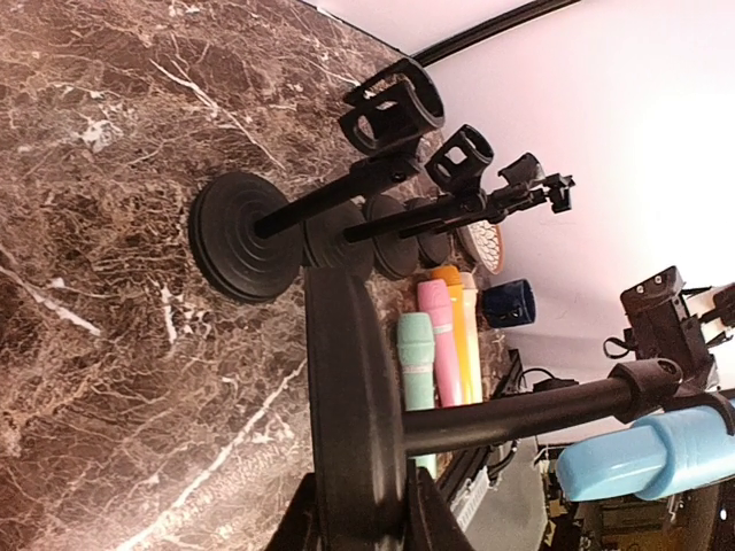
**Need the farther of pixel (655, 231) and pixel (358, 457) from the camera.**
Pixel (655, 231).

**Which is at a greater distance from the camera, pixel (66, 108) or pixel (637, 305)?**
Pixel (637, 305).

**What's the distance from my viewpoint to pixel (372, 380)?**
7.8 centimeters.

